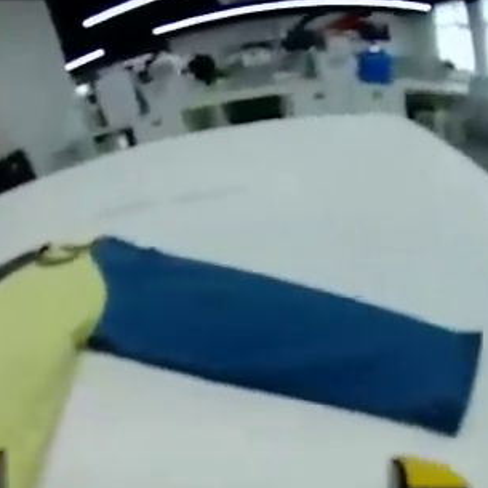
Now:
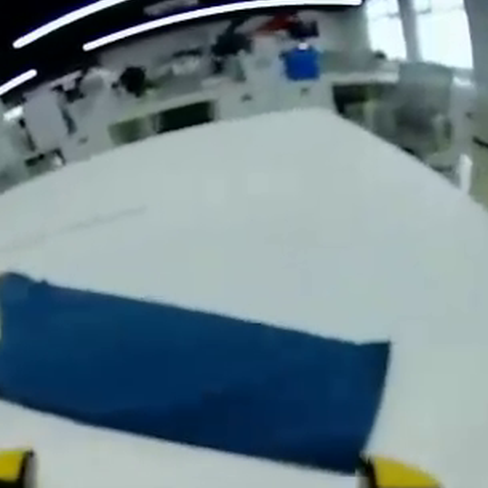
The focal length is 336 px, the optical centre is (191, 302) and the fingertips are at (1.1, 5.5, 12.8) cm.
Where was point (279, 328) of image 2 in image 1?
[381, 310]
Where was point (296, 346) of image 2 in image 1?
[397, 327]
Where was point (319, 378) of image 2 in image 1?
[419, 356]
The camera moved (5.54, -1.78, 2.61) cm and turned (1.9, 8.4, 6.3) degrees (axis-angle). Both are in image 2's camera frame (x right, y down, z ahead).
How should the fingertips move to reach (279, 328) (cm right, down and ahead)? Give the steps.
In image 1: (381, 310)
Lens distortion: too large to triangulate
Depth by eye ≈ 22.2 cm
Right of the camera = (x - centre x) · depth / focal length = (279 - 191) · 22.2 / 336 = 5.8 cm
Down from the camera = (y - centre y) · depth / focal length = (328 - 302) · 22.2 / 336 = 1.7 cm
Offset = (right, down, depth) - fingertips = (5.8, 1.7, 22.2) - (1.1, 5.5, 12.8) = (4.7, -3.8, 9.4) cm
Between the fingers? no
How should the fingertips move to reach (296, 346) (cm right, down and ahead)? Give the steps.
In image 1: (397, 327)
Lens distortion: too large to triangulate
Depth by eye ≈ 20.6 cm
Right of the camera ≈ 6.7 cm
Down from the camera ≈ 2.8 cm
Offset = (right, down, depth) - fingertips = (6.7, 2.8, 20.6) - (1.1, 5.5, 12.8) = (5.6, -2.7, 7.8) cm
Between the fingers? no
